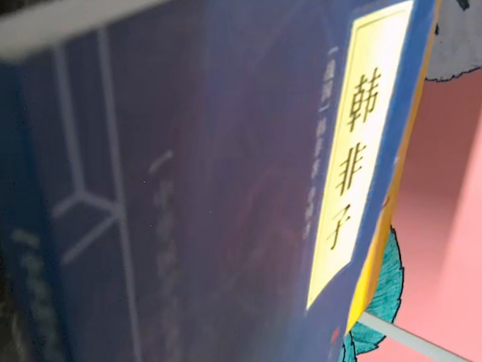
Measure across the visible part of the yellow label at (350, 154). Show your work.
Real span ≈ 8.7 cm
Edge pixels: (319, 294), (384, 8)
Span in pixels = √((384 − 319)² + (294 − 8)²) = 293 px
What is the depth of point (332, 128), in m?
0.120
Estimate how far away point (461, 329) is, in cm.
48.6
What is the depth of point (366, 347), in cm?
55.2
